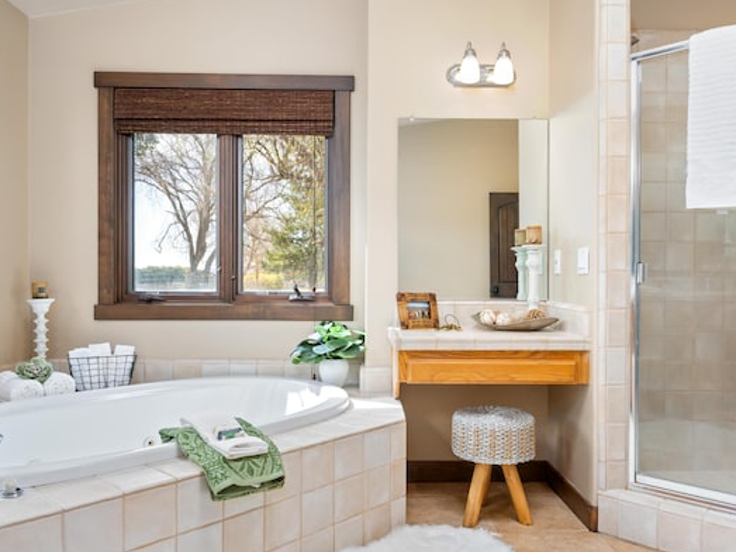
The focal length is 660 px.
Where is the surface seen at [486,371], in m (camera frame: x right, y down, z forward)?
(0.48, 0.39, 2.66)

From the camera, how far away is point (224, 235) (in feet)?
11.5

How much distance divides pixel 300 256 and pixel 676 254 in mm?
1862

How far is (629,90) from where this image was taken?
2569 millimetres

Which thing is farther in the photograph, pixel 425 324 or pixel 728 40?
pixel 425 324

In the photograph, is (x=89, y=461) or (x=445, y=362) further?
(x=445, y=362)

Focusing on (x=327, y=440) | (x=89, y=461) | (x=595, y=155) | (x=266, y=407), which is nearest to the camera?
(x=89, y=461)

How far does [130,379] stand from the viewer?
322 cm

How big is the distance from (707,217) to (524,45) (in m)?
1.28

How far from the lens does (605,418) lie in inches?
101

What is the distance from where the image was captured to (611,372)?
2.57 m

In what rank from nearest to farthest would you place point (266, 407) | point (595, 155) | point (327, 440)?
point (327, 440) < point (595, 155) < point (266, 407)

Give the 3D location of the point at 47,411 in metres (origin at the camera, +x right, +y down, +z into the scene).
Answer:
(-1.29, 0.55, 2.66)

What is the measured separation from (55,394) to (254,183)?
1.43 metres

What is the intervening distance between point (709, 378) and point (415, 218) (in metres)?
1.44

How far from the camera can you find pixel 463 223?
321 cm

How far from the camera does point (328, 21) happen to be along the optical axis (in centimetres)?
346

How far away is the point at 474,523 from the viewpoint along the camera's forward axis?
8.70ft

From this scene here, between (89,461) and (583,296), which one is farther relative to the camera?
(583,296)

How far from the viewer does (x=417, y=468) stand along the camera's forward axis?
128 inches

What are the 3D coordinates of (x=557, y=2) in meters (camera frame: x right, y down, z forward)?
(0.89, -1.28, 3.09)

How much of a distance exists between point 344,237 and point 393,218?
15.6 inches

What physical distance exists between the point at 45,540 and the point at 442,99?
2490mm
